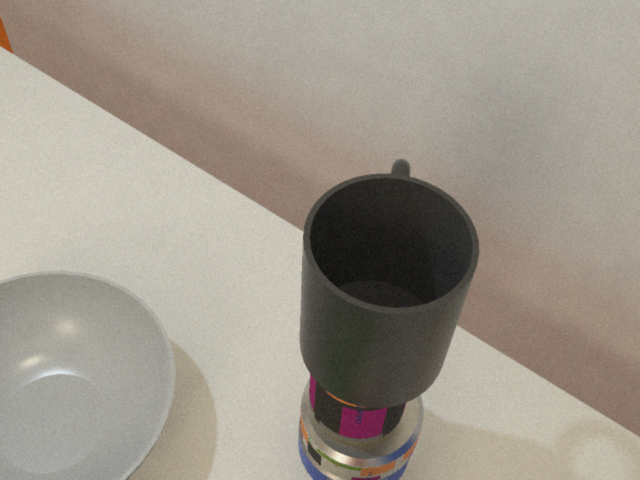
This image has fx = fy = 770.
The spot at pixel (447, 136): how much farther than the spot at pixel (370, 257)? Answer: Close to 24.3 cm.
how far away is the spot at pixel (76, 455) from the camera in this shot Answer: Estimated at 56.7 cm.
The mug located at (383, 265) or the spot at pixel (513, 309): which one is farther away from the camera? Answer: The spot at pixel (513, 309) is further away.
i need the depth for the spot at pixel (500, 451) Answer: Somewhere near 58.9 cm.
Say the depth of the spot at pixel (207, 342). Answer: About 63.6 cm from the camera.
